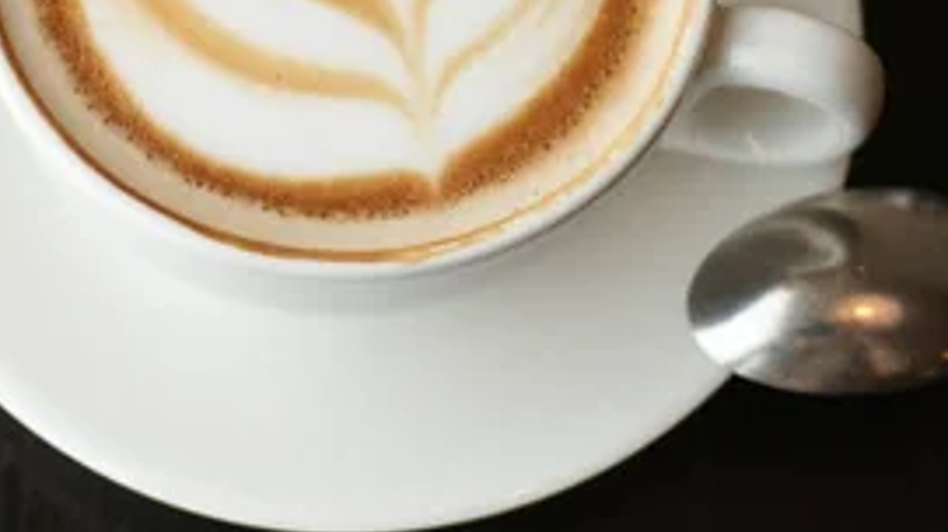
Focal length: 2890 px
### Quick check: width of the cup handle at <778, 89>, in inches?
0.9 inches

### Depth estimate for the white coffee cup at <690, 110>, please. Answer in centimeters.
43.1 centimeters

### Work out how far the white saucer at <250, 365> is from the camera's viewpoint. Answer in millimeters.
432 millimeters

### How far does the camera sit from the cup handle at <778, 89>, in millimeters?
416 millimeters

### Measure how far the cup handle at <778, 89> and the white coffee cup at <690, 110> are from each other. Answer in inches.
0.7 inches

